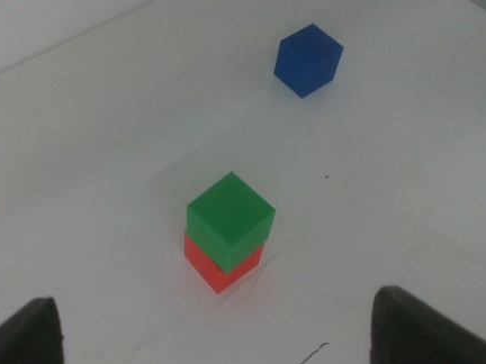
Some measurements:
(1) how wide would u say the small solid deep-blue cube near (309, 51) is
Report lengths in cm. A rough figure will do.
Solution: Looks like 7 centimetres.
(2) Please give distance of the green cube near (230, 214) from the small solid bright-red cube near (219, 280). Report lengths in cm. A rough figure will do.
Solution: Around 8 centimetres, point to point.
